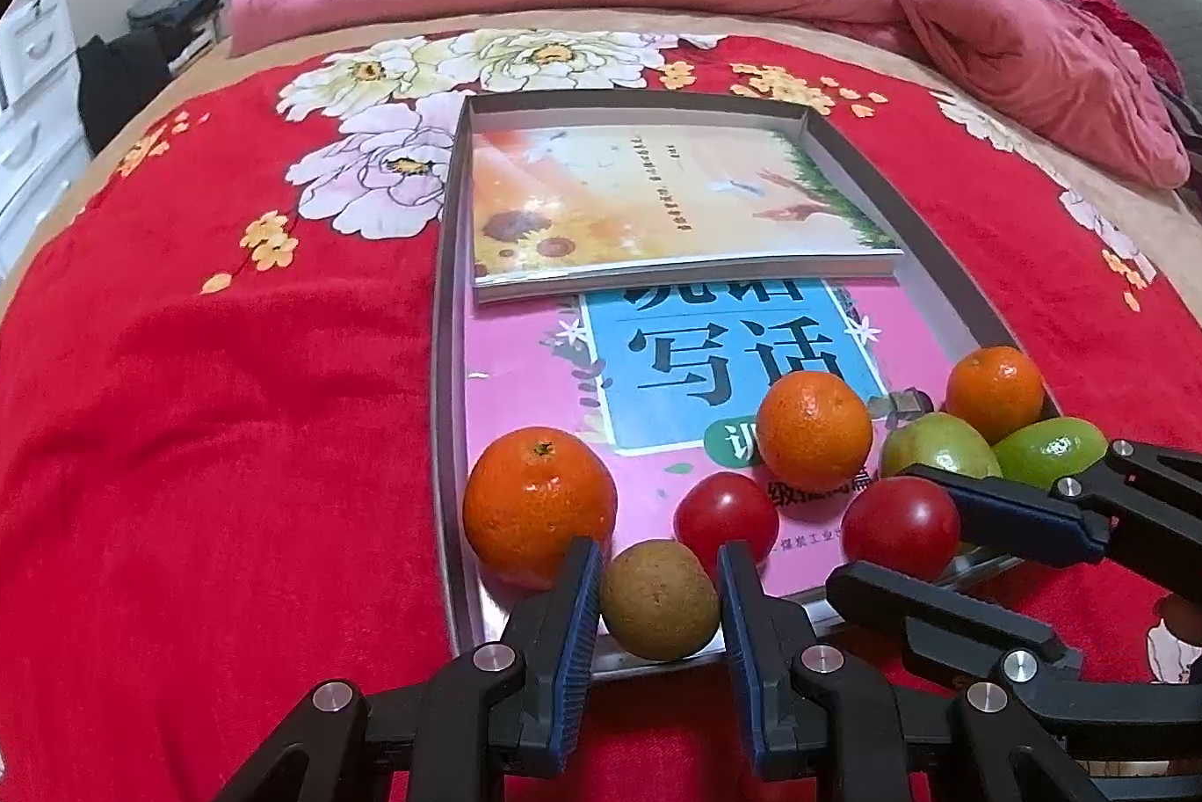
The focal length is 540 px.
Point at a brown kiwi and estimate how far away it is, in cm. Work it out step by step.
Pixel: (658, 592)
Endpoints: (607, 627), (708, 577)
Apparent size = √((708 - 607)² + (627 - 577)²) = 113 px
True size ≈ 2.3 cm
Depth = focal length · true size / apparent size = 540 · 2.3 / 113 = 11.0 cm
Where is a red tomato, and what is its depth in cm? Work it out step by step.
Pixel: (727, 509)
Endpoints: (695, 486), (762, 560)
Apparent size = √((762 - 695)² + (560 - 486)²) = 100 px
True size ≈ 2.8 cm
Depth = focal length · true size / apparent size = 540 · 2.8 / 100 = 15.1 cm
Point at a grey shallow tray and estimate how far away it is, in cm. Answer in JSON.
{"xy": [956, 310], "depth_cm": 23.0}
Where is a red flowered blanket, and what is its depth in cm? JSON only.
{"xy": [219, 243], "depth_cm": 19.5}
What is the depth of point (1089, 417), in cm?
22.0
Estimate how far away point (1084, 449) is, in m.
0.145
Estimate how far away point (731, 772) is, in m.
0.125
